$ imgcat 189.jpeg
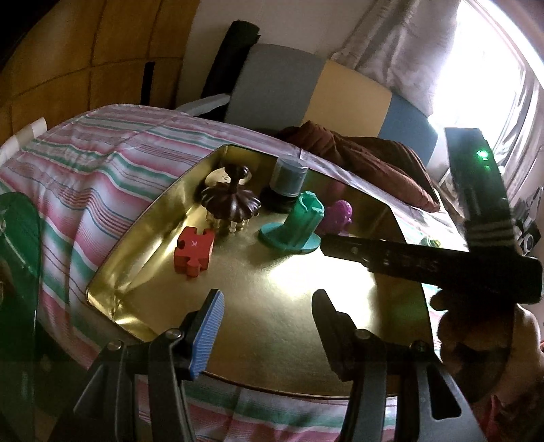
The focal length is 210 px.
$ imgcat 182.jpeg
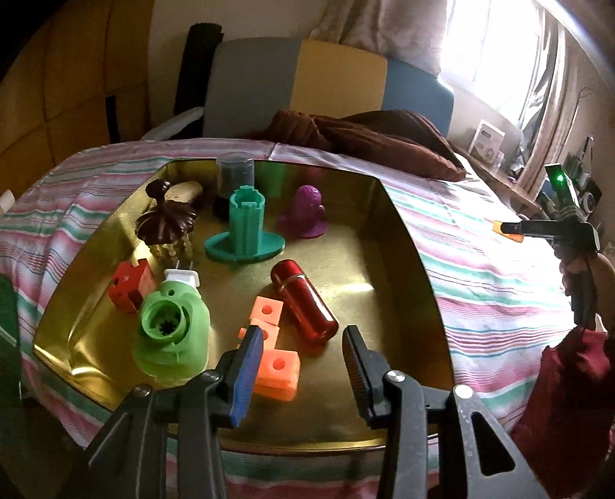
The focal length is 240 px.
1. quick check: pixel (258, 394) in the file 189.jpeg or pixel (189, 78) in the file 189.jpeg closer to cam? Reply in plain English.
Pixel (258, 394) in the file 189.jpeg is nearer.
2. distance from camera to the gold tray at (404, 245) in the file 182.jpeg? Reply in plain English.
Depth: 19.8 centimeters.
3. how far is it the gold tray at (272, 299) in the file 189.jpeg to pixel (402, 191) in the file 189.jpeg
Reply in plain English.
Roughly 51.1 centimeters.
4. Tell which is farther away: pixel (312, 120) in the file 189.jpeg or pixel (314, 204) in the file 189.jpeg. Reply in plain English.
Pixel (312, 120) in the file 189.jpeg is further away.
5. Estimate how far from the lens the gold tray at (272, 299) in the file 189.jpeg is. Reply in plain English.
The camera is 19.1 centimeters from the gold tray at (272, 299) in the file 189.jpeg.
